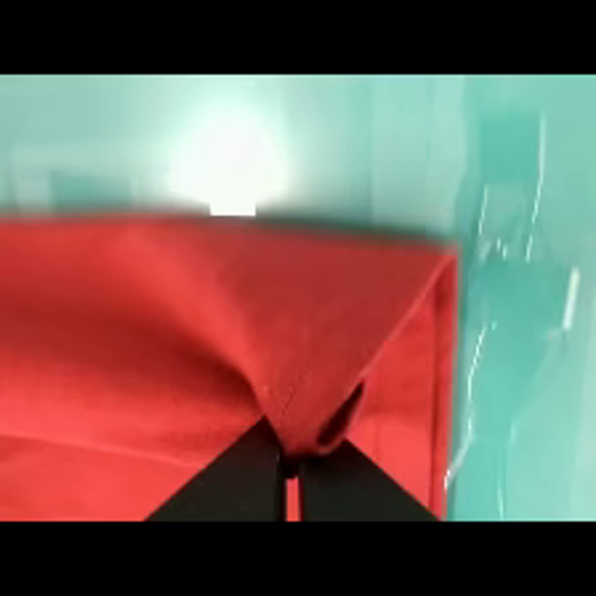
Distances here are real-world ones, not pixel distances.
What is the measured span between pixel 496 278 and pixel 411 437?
0.065 metres

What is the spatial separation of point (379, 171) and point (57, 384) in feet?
0.460

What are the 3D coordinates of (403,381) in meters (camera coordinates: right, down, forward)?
(0.051, 0.018, 0.214)

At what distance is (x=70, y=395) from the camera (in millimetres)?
225

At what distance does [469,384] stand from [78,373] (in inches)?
5.59

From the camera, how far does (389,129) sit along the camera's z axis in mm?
210

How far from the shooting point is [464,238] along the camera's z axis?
0.214 metres

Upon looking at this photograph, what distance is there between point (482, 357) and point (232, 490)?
134 mm

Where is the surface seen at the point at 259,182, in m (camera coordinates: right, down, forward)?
(0.000, -0.055, 0.226)

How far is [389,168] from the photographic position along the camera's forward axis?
8.41 inches

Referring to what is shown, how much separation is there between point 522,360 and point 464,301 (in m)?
0.037

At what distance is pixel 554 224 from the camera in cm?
20.7

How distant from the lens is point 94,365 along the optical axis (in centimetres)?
22.2

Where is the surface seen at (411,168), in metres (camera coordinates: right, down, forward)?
(0.053, -0.056, 0.212)

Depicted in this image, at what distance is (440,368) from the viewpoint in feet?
0.694

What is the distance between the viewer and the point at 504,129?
0.202 metres

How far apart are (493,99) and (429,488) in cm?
13.9

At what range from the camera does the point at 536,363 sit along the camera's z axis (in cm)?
22.4
